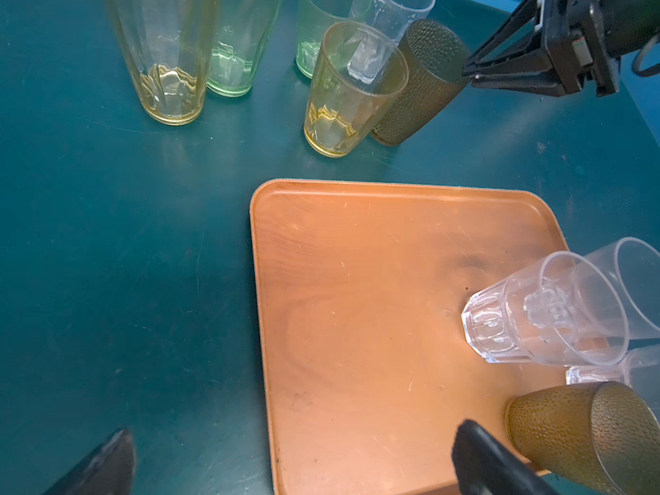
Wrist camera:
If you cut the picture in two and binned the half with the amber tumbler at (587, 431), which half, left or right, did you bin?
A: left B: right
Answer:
B
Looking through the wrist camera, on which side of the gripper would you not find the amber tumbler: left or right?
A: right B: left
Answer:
B
